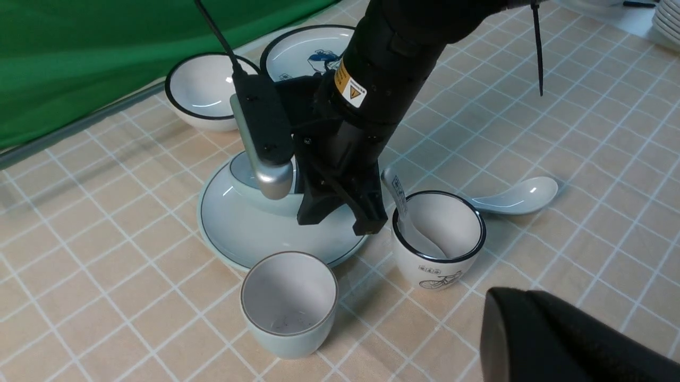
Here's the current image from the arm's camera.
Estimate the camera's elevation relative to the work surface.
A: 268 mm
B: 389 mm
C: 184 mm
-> B: 389 mm
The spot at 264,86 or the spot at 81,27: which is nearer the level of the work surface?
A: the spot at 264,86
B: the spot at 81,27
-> B: the spot at 81,27
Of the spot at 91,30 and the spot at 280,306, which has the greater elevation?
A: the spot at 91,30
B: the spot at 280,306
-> A: the spot at 91,30
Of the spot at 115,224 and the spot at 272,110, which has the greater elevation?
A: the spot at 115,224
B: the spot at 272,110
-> B: the spot at 272,110
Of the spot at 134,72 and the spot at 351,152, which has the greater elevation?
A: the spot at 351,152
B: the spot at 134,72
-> A: the spot at 351,152
